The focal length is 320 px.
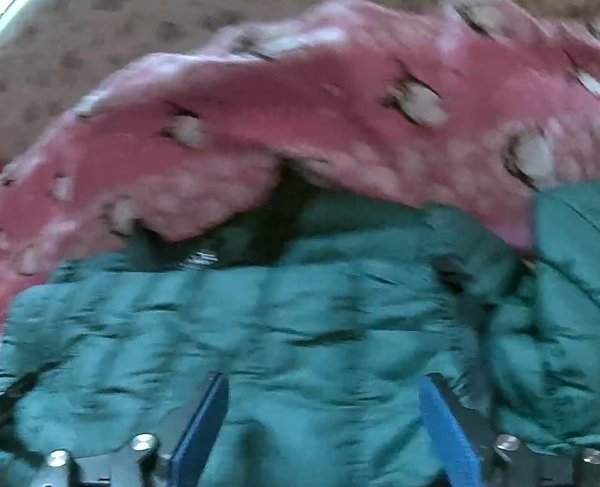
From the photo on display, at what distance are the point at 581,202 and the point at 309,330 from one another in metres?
0.19

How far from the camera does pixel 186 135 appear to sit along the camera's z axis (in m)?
0.25

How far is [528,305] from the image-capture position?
0.441ft

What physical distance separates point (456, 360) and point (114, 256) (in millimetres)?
295

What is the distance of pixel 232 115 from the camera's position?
238mm

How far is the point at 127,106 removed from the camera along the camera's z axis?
23.6 cm

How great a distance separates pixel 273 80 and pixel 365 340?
18.6cm

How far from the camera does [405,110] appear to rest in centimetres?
21.6

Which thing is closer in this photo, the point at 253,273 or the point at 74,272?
the point at 253,273

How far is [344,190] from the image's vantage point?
234mm

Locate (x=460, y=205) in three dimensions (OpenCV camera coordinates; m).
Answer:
(0.124, -0.033, 0.228)

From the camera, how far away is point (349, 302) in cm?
15.7

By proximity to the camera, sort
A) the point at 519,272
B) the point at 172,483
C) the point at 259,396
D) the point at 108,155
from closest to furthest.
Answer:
1. the point at 172,483
2. the point at 259,396
3. the point at 519,272
4. the point at 108,155

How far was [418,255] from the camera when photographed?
0.19m

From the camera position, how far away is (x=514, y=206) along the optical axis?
0.21 meters

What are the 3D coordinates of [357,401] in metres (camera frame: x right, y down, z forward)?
(0.024, 0.065, 0.119)

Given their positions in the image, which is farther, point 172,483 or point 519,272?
point 519,272

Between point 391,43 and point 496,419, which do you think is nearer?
point 496,419

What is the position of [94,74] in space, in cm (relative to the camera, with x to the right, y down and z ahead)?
(-22.8, -20.0, 26.8)

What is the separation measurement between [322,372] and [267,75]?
0.20m

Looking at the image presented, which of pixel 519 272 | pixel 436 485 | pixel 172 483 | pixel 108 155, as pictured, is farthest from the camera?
pixel 108 155

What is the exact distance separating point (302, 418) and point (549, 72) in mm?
320
